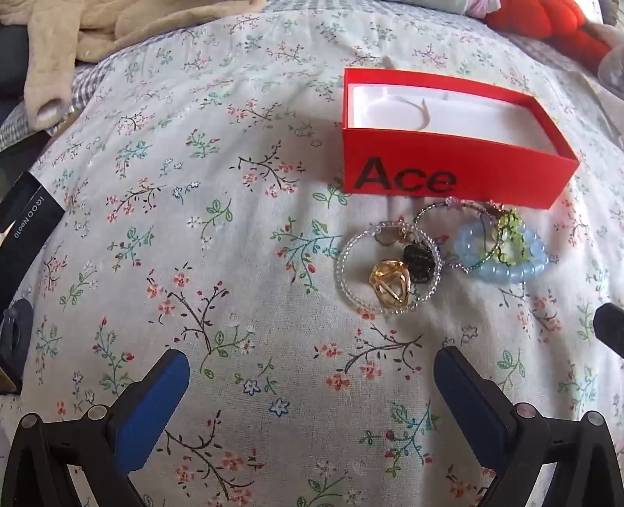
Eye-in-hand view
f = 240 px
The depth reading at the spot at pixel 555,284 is 0.150 meters.
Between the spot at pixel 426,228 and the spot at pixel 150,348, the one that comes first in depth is the spot at pixel 150,348.
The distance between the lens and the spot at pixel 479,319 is 0.141 meters.
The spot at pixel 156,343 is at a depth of 0.150 meters.
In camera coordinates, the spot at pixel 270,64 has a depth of 0.348 meters.
